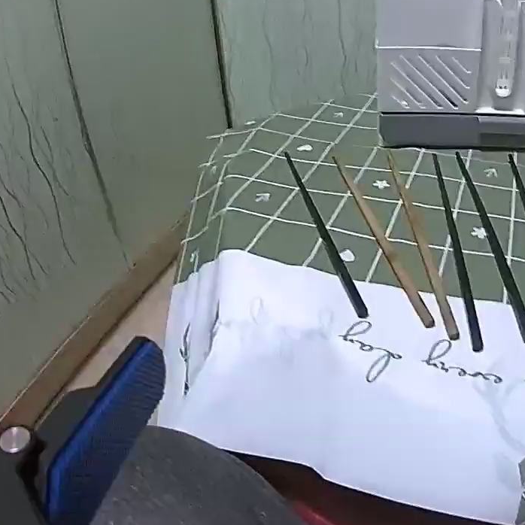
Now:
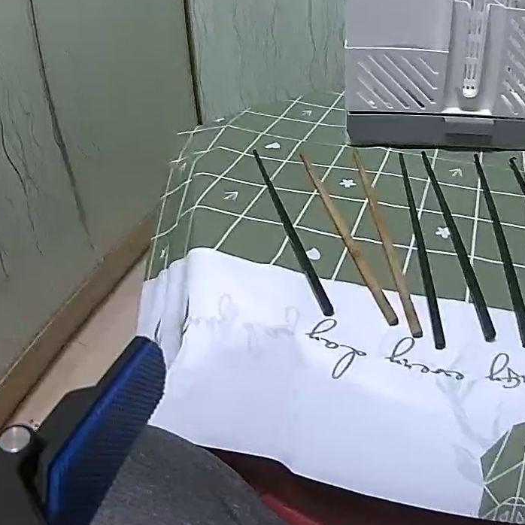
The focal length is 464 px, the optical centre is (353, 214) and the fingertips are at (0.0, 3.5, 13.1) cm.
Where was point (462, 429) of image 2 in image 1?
[501, 435]
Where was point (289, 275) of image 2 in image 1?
[322, 277]
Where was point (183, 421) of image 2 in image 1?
[212, 428]
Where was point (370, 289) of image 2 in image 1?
[405, 291]
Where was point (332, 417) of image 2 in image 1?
[366, 423]
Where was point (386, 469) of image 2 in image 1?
[420, 476]
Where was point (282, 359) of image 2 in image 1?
[315, 362]
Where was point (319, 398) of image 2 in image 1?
[353, 403]
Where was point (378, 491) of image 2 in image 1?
[411, 498]
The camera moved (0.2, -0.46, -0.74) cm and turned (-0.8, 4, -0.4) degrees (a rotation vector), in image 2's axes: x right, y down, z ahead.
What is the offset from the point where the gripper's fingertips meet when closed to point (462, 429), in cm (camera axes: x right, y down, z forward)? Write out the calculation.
Same point in image 1: (501, 435)
Lens distortion: too large to triangulate
Depth by eye ~ 23.4 cm
Right of the camera ~ 6.1 cm
Down from the camera ~ 12.0 cm
From the fingertips = (right, down, depth) - fingertips = (6.1, 12.0, 23.4) - (0.0, 3.5, 13.1) = (6.1, 8.5, 10.3) cm
Between the fingers? no
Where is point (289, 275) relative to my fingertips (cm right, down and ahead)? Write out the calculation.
Same point in image 1: (322, 277)
Lens distortion: small
With the camera's turn undone = (322, 277) rotated by (0.8, -4, 0.4) degrees = (289, 271)
Disparity in y = 271 - 275 = -4 px, too small to triangulate
Depth by eye ~ 33.1 cm
Right of the camera = (x - centre x) * depth / focal length = (289 - 353) * 33.1 / 464 = -4.6 cm
Down from the camera = (y - centre y) * depth / focal length = (275 - 214) * 33.1 / 464 = 4.4 cm
From the fingertips = (right, down, depth) - fingertips = (-4.6, 4.4, 33.1) - (0.0, 3.5, 13.1) = (-4.6, 0.9, 20.0) cm
Between the fingers? no
